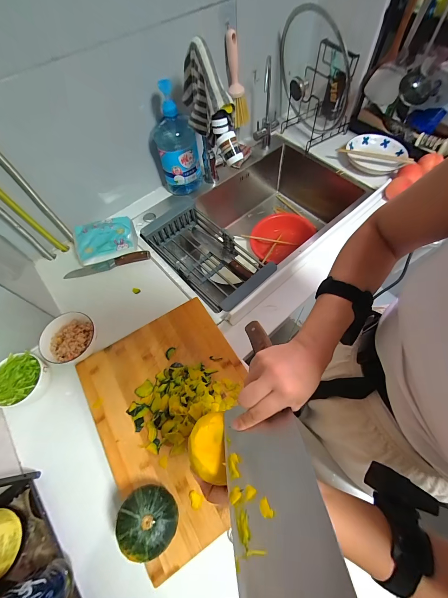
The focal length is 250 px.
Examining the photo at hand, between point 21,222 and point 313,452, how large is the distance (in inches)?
32.73

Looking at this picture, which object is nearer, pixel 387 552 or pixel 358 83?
pixel 387 552

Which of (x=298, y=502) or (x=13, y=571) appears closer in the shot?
(x=298, y=502)

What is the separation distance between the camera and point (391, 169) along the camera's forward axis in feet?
2.555

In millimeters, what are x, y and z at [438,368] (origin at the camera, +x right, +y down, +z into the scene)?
(212, 69, 231)

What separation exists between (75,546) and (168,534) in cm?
20.1

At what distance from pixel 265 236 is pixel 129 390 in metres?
0.722

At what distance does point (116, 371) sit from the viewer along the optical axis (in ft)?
1.791

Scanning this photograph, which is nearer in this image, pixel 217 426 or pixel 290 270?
pixel 217 426

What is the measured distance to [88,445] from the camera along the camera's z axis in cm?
58.9

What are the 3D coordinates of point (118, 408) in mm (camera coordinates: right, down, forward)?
(-209, 220, 510)

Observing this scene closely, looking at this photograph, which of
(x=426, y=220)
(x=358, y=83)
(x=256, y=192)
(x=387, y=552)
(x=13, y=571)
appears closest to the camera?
(x=387, y=552)

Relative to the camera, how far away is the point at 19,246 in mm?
676

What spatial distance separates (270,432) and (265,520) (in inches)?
2.81

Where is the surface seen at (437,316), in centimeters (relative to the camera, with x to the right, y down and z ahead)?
(21.2, 1.8, 23.4)

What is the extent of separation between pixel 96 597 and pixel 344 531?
43.3 centimetres

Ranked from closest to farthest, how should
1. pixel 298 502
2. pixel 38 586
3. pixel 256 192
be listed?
1. pixel 298 502
2. pixel 38 586
3. pixel 256 192

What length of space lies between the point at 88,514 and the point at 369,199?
992mm

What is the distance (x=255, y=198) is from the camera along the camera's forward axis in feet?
3.438

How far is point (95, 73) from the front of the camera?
0.659m

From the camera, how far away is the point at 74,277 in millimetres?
697

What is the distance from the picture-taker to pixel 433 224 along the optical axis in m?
0.281

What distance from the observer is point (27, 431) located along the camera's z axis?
55.7 centimetres
